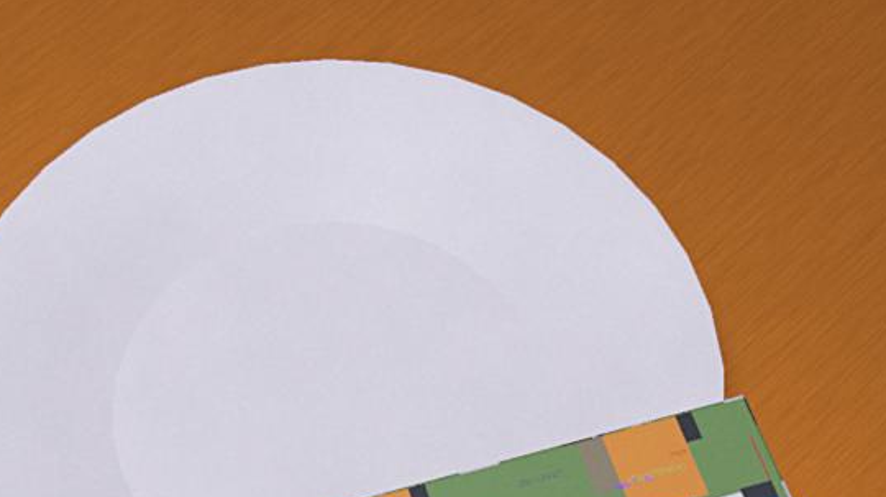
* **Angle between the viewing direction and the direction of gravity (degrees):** 33
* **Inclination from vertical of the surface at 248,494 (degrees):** 90
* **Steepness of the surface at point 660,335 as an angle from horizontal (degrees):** 26
